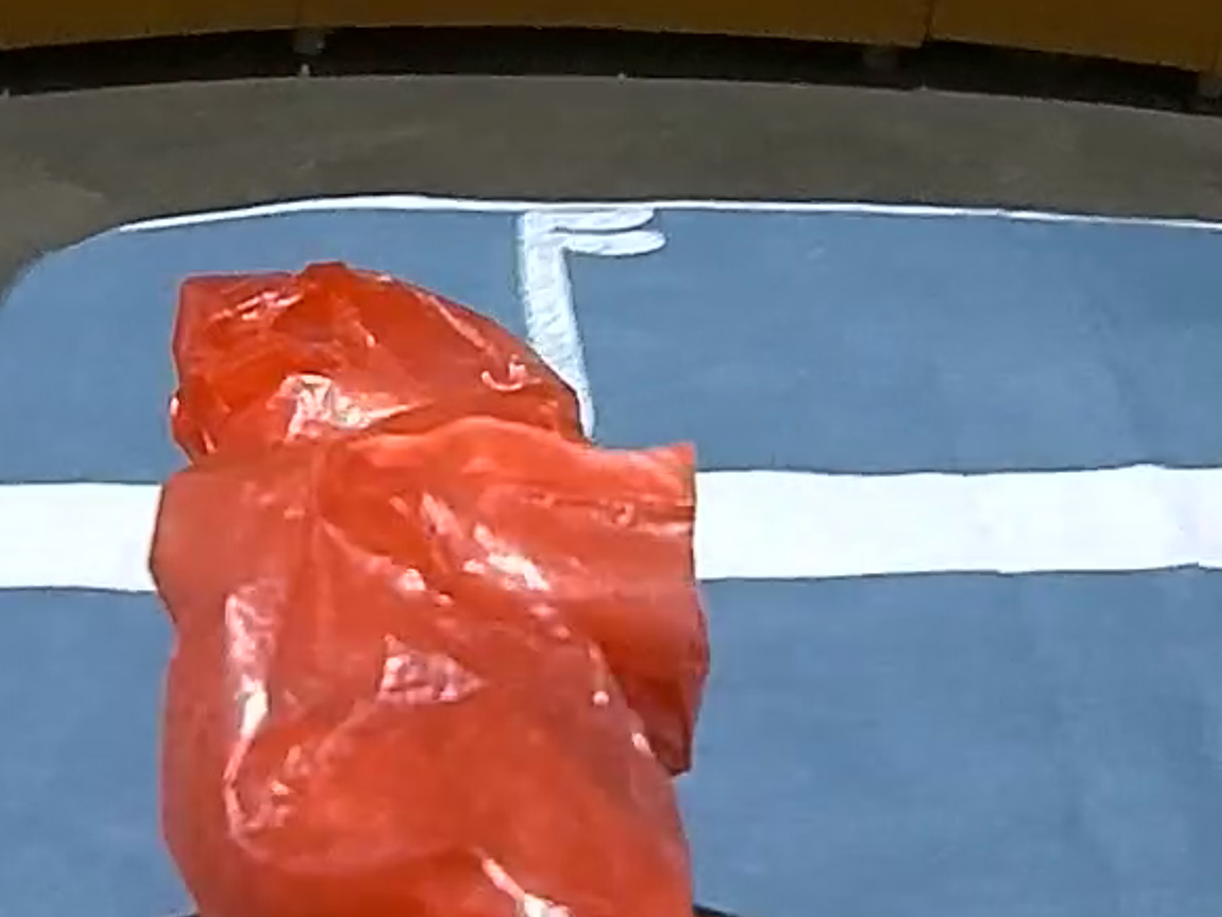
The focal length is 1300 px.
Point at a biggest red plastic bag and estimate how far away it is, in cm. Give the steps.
Pixel: (439, 612)
Opposite edges: (162, 801), (669, 780)
Apparent size = sqrt((669 - 162)**2 + (801 - 780)**2) = 507 px
Real size ~ 3.6 cm
Distance = focal length * real size / apparent size = 1300 * 3.6 / 507 = 9.2 cm
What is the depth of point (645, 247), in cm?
30.9
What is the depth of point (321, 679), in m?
0.089
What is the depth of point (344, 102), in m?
1.460
